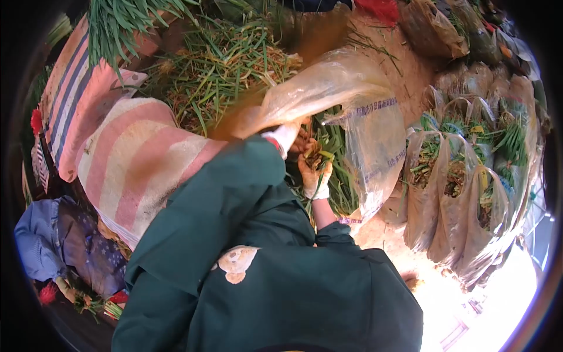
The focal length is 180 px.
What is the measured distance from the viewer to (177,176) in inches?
9.52

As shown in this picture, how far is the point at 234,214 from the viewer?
25.7 centimetres

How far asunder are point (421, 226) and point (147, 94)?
105.2 centimetres

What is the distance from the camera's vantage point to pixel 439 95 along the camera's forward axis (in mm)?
597

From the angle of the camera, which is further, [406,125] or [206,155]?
[406,125]

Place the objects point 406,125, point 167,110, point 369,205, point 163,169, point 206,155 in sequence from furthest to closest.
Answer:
point 406,125
point 369,205
point 167,110
point 206,155
point 163,169

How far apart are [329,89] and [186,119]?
0.345 meters

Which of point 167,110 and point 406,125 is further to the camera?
point 406,125

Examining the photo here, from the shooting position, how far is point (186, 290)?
5.38 inches

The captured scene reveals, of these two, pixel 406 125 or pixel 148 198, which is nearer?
pixel 148 198

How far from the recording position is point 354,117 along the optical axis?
0.359m

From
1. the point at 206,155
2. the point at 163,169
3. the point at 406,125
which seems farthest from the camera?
the point at 406,125

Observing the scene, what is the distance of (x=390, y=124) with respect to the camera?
42.4cm

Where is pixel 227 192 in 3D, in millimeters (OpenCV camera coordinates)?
(-75, 23, 232)

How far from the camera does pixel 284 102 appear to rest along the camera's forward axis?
194mm

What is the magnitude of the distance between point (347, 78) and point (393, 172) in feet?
1.016

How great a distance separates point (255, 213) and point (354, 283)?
0.205 meters

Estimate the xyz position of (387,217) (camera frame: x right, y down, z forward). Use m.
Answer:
(0.535, 0.216, 0.800)

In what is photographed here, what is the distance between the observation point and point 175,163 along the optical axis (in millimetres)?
242

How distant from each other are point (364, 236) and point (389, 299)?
94.3 centimetres

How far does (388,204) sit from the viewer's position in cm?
73.3

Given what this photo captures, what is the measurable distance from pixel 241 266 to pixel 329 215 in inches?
11.29

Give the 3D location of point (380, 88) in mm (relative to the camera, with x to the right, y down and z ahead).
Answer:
(235, -211, 356)
